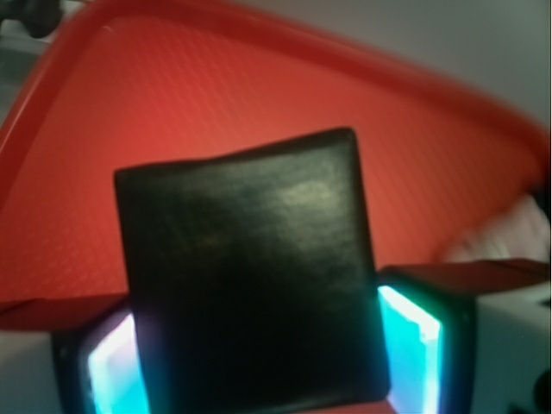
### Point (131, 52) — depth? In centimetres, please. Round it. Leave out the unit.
20

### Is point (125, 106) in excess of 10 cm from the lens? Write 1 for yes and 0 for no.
1

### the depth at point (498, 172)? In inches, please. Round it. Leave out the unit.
8

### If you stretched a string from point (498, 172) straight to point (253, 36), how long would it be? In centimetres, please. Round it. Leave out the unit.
21

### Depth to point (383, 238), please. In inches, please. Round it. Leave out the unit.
7

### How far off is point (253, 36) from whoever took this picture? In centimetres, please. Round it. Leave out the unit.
20

